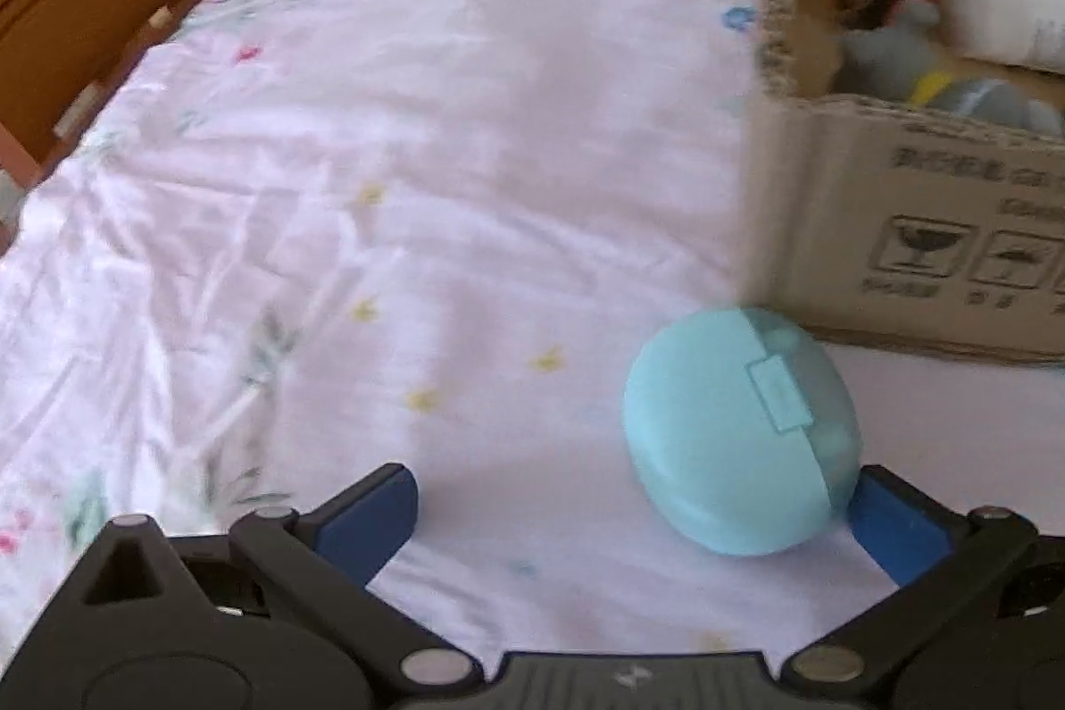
- If the robot was trying to centre the light blue oval case seen at column 741, row 432, did its aim overshoot to the right?
= no
- If a hook dragged the cardboard box seen at column 1041, row 268 horizontally until it lined up with the picture's centre, would it move left or right?
= left
- Is it false that the floral cloth seen at column 371, row 159 sits left of the photo's centre?
= no
